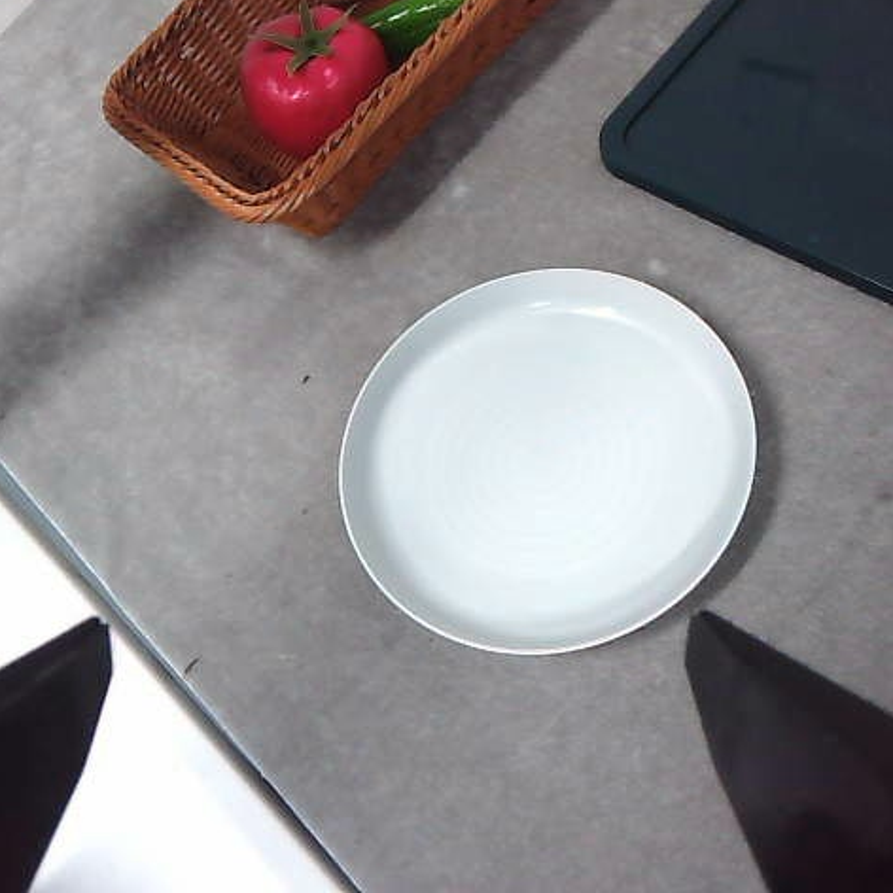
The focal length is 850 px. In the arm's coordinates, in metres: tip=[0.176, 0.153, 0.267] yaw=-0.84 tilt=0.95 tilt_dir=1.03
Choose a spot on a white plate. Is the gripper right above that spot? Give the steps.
White plate: pixel (545, 460)
Spot straight below the gripper: (639, 818)
Error right in the picture ≈ -0.021 m
Error up in the picture ≈ 0.149 m
Picture right, in the arm's axes = (cos(yaw), sin(yaw)) = (cos(-0.84), sin(-0.84)) = (0.667, -0.745)
Picture up, in the arm's axes = (-sin(yaw), cos(yaw)) = (0.745, 0.667)
Move = error right · picture right + error up · picture up = -0.021 · (0.667, -0.745) + 0.149 · (0.745, 0.667) = (0.097, 0.115) m
New position = tip + move = (0.176, 0.153) + (0.097, 0.115) = (0.273, 0.268) m
Length of the move = √(0.097² + 0.115²) = 0.150 m
Lined up (within 0.02 m)? 0.150 ≥ 0.02, so no
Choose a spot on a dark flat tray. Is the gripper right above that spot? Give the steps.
Dark flat tray: pixel (810, 139)
Spot straight below the gripper: (639, 818)
Error right in the picture ≈ 0.120 m
Error up in the picture ≈ 0.293 m
Picture right, in the arm's axes = (cos(yaw), sin(yaw)) = (cos(-0.84), sin(-0.84)) = (0.667, -0.745)
Picture up, in the arm's axes = (-sin(yaw), cos(yaw)) = (0.745, 0.667)
Move = error right · picture right + error up · picture up = 0.120 · (0.667, -0.745) + 0.293 · (0.745, 0.667) = (0.298, 0.106) m
New position = tip + move = (0.176, 0.153) + (0.298, 0.106) = (0.474, 0.259) m
Length of the move = √(0.298² + 0.106²) = 0.316 m
Lined up (within 0.02 m)? 0.316 ≥ 0.02, so no
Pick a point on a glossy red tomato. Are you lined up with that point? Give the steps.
Glossy red tomato: pixel (311, 82)
Spot straight below the gripper: (639, 818)
Error right in the picture ≈ -0.115 m
Error up in the picture ≈ 0.357 m
Picture right, in the arm's axes = (cos(yaw), sin(yaw)) = (cos(-0.84), sin(-0.84)) = (0.667, -0.745)
Picture up, in the arm's axes = (-sin(yaw), cos(yaw)) = (0.745, 0.667)
Move = error right · picture right + error up · picture up = -0.115 · (0.667, -0.745) + 0.357 · (0.745, 0.667) = (0.189, 0.324) m
New position = tip + move = (0.176, 0.153) + (0.189, 0.324) = (0.365, 0.477) m
Length of the move = √(0.189² + 0.324²) = 0.375 m
Lined up (within 0.02 m)? 0.375 ≥ 0.02, so no
